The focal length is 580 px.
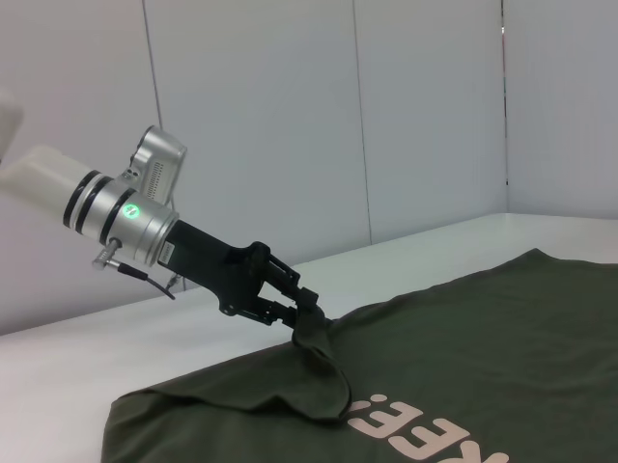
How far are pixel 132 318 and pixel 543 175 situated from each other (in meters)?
0.870

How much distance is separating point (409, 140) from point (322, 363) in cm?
70.0

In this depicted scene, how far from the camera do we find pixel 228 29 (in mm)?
909

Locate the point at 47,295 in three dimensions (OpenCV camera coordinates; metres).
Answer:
(-0.363, 0.084, 0.804)

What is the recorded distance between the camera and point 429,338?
0.589 meters

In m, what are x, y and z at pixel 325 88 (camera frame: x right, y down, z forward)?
(0.020, -0.254, 1.020)

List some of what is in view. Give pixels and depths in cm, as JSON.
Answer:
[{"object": "shirt", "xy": [463, 367], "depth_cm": 51.2}]

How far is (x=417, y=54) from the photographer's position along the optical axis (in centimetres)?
112.4

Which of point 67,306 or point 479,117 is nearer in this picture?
point 67,306

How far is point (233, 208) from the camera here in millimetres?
945

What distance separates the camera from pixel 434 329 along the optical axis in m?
0.614

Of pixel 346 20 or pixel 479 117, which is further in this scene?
pixel 479 117

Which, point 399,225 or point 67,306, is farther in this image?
point 399,225

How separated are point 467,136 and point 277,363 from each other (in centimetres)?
82.9

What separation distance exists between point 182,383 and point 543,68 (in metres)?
0.989

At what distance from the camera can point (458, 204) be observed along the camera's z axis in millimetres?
1229

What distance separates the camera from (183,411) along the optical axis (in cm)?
46.7

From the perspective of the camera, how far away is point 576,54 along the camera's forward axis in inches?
43.81
